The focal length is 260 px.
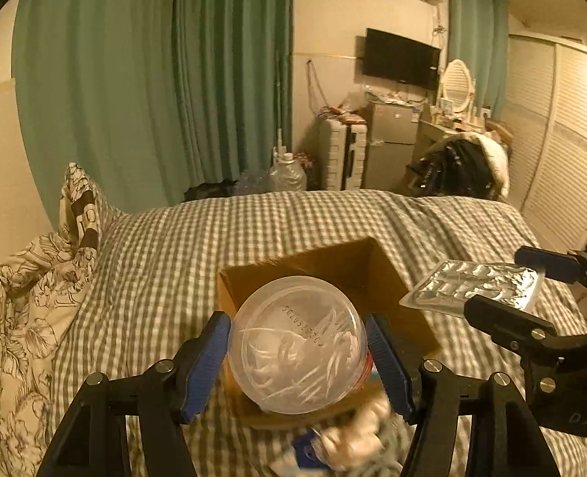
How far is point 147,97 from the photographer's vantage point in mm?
1156

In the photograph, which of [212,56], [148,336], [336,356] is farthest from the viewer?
[212,56]

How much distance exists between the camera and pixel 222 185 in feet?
6.854

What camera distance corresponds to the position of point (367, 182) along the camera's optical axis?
182.2 centimetres

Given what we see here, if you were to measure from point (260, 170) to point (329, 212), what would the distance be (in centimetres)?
163.0

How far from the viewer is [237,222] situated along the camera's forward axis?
0.524 meters

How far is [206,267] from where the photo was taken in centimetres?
42.5

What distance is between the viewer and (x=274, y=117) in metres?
1.861

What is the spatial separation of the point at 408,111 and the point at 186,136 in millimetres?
1666

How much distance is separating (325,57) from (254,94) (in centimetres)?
62.2

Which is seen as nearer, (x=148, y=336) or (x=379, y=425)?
(x=379, y=425)

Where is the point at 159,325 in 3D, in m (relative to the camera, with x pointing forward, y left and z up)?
(0.328, 0.200, -0.127)

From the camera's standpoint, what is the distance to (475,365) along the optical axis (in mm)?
272

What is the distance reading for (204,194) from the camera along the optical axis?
196.8 cm

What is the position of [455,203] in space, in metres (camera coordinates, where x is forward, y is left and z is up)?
(0.603, -0.450, 0.103)

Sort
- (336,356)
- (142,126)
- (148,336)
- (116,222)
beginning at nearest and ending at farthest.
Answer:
1. (336,356)
2. (148,336)
3. (116,222)
4. (142,126)

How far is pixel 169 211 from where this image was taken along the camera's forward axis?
56.9cm

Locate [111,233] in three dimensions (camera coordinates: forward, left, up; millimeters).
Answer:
(501, 437, 17)

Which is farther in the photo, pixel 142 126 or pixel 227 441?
pixel 142 126

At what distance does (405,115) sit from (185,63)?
1.652m

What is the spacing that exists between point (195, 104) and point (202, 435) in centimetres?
203.7

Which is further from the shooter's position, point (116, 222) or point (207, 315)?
point (116, 222)

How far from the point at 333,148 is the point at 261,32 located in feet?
3.444
